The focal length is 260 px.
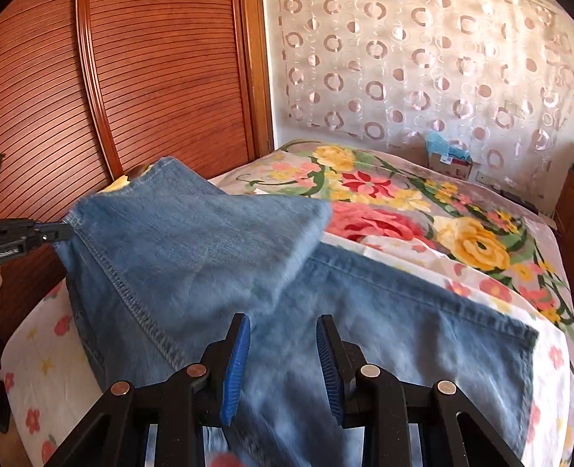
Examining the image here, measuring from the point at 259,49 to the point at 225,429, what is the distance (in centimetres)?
223.8

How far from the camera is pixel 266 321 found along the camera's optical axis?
22.2 centimetres

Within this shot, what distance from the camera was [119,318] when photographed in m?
0.180

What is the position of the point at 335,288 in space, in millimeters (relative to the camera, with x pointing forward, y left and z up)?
(245, -47, -54)

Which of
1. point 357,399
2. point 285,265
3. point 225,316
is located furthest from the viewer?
point 285,265

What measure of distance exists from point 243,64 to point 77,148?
2.601 feet

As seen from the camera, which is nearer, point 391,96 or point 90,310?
point 90,310

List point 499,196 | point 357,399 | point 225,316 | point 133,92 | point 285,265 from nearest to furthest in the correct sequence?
point 357,399, point 225,316, point 285,265, point 133,92, point 499,196

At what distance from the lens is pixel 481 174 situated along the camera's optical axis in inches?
54.74

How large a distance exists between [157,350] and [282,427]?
10.8 centimetres

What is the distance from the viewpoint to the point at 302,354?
0.192 metres

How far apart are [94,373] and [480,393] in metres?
0.373

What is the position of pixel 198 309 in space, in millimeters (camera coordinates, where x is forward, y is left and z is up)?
(186, 69, -58)

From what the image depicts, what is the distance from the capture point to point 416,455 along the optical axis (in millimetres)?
112

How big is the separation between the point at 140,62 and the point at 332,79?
4.780 feet

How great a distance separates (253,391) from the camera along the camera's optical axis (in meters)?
0.165

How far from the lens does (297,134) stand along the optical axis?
82.79 inches

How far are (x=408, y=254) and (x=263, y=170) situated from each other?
2.257ft

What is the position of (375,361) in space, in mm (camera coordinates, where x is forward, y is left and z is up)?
(185, -74, -104)

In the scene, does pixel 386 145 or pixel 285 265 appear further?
pixel 386 145

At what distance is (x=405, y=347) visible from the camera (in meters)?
0.196

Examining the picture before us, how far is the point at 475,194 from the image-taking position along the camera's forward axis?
94.2 centimetres

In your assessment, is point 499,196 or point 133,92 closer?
point 133,92
